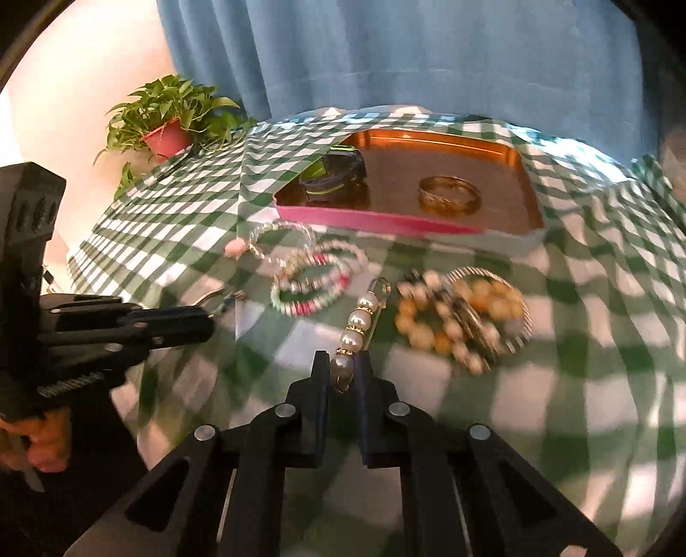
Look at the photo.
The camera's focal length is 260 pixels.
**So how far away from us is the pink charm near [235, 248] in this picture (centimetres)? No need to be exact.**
I'd say 22 centimetres.

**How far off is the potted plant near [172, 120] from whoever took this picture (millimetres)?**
479 millimetres.

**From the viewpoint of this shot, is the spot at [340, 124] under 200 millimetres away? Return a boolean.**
False

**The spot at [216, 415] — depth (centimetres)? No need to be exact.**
Around 12 centimetres.

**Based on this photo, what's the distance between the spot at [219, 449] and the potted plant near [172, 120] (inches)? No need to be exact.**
It comes to 30 inches.

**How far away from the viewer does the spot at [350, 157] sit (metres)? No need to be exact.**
I'd estimate 0.24 metres.

